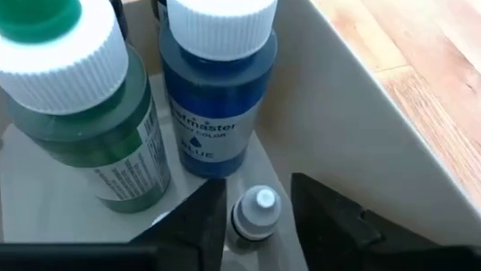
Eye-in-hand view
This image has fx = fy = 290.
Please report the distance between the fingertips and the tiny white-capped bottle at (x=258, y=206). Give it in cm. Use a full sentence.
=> The Euclidean distance from the gripper fingertips to the tiny white-capped bottle at (x=258, y=206) is 1.0cm.
